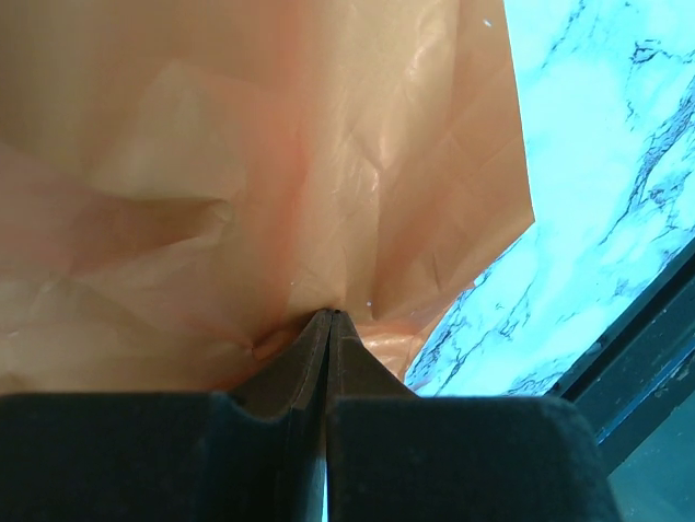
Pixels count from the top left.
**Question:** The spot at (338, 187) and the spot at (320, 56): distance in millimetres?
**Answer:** 39

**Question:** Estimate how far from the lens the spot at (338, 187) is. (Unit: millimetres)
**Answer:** 138

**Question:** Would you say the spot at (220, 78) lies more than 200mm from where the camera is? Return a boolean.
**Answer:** false

